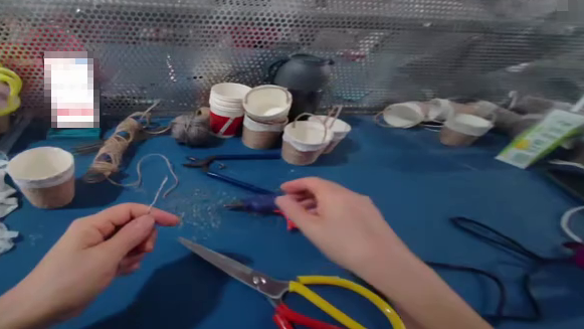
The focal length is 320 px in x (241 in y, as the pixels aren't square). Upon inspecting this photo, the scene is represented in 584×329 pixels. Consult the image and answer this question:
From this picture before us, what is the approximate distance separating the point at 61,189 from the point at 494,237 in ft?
1.830

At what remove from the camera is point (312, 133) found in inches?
22.61

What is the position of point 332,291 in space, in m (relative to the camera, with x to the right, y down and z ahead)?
(0.035, 0.168, 0.368)

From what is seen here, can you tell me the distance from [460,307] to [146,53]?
2.268 ft

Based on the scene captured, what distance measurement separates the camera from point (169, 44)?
633 mm

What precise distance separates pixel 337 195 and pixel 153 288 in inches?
8.38

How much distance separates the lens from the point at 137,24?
60.6 centimetres

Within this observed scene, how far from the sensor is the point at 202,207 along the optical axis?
0.419 m

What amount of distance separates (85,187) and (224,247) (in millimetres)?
235

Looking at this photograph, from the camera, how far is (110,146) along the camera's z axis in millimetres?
433

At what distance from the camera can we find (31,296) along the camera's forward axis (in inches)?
6.36

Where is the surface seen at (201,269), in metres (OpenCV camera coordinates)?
(-0.094, 0.149, 0.340)

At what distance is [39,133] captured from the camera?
448 millimetres

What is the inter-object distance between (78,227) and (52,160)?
195 mm

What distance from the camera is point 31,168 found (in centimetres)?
30.6

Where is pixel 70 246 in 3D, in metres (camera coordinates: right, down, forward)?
(-0.142, 0.075, 0.185)

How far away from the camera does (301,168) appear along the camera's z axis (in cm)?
56.4

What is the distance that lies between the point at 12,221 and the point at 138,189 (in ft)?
0.540
